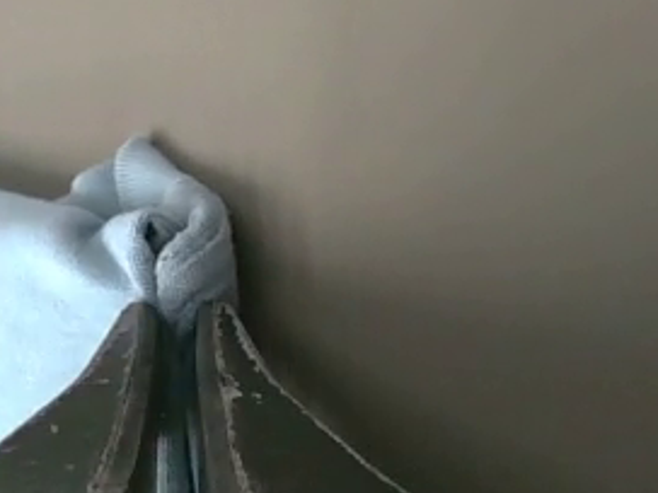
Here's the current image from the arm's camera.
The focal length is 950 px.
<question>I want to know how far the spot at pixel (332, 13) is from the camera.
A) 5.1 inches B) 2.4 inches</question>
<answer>A</answer>
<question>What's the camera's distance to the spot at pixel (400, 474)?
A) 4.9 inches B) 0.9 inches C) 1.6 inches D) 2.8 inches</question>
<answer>A</answer>
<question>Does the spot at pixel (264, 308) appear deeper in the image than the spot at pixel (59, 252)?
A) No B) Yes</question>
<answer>A</answer>
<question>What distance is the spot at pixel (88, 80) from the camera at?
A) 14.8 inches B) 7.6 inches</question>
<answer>B</answer>
